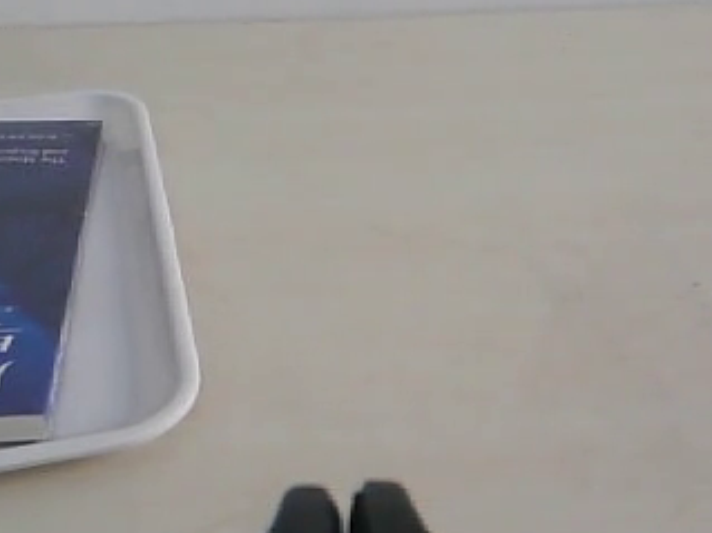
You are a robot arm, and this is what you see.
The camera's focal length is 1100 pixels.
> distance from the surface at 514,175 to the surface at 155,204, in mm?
About 167 mm.
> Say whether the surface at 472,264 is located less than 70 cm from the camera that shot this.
Yep.
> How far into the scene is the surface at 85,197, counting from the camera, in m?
About 0.477 m.
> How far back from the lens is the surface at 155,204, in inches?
About 18.9 in.
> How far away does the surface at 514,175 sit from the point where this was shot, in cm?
About 51.8 cm.
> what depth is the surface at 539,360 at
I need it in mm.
About 409 mm.
